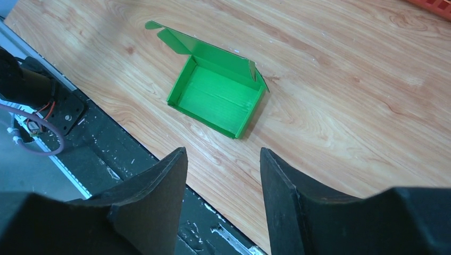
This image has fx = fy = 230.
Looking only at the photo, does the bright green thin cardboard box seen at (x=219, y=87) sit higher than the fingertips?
yes
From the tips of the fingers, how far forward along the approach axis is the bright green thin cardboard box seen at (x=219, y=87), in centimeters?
19.0 cm
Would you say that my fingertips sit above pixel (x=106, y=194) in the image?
yes
